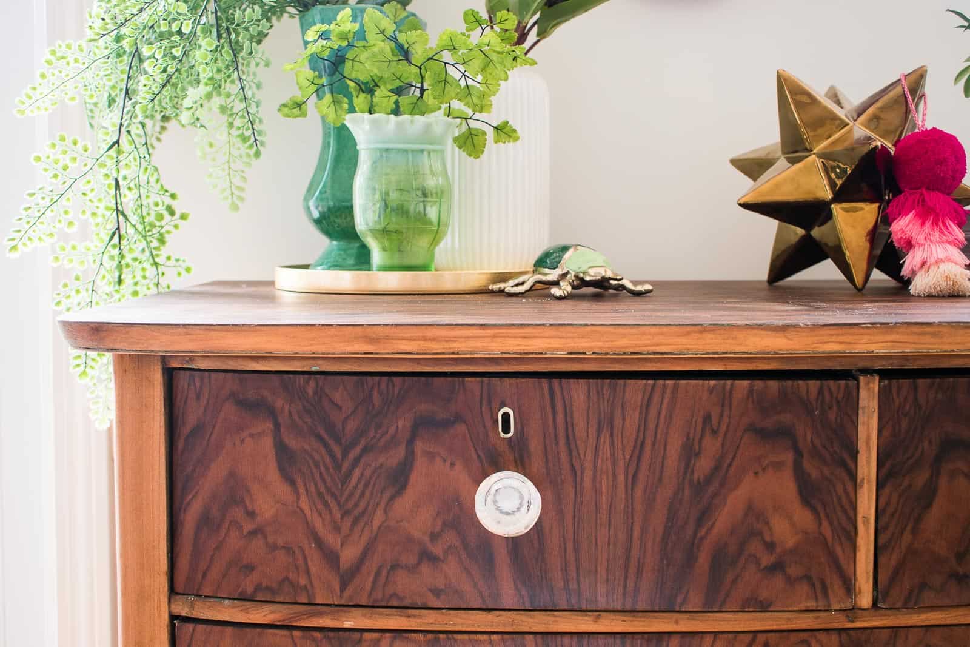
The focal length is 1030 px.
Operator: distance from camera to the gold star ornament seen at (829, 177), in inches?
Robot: 37.0
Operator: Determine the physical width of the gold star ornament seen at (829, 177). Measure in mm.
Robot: 221
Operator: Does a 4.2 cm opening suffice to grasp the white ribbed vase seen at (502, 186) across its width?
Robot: No.
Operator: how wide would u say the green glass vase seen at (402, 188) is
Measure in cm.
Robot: 8.6
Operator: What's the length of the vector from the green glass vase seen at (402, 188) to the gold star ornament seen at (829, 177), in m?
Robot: 0.388
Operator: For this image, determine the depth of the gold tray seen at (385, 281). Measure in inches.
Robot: 36.7
